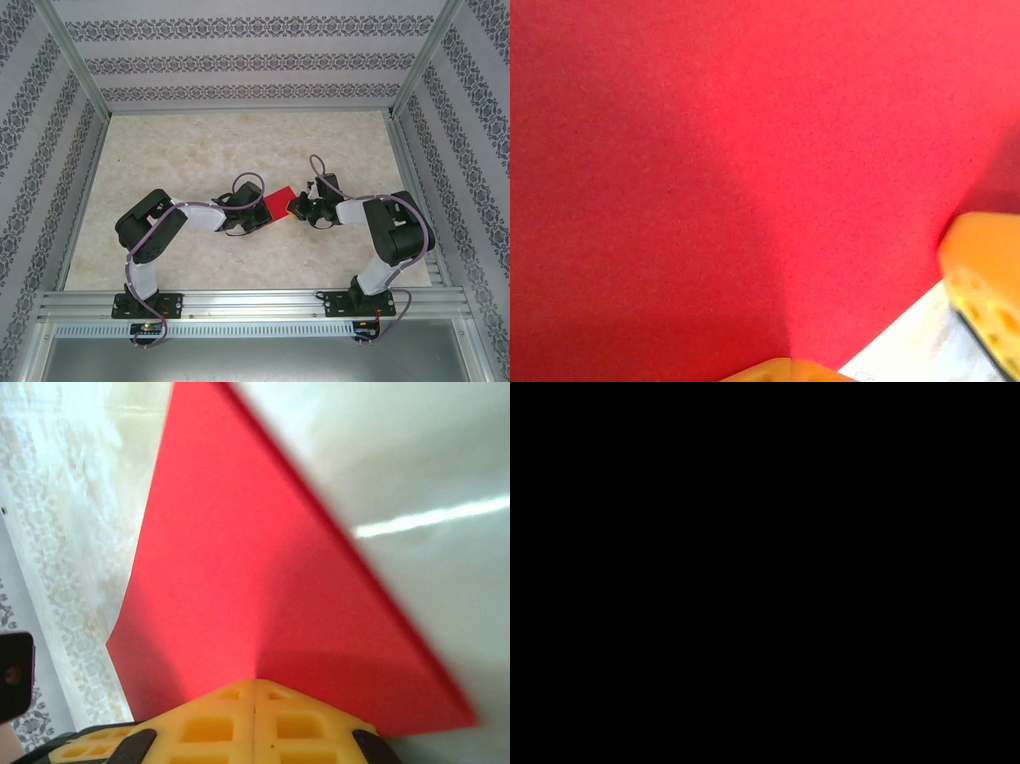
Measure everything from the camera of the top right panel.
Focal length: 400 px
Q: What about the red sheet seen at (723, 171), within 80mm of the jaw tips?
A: Yes
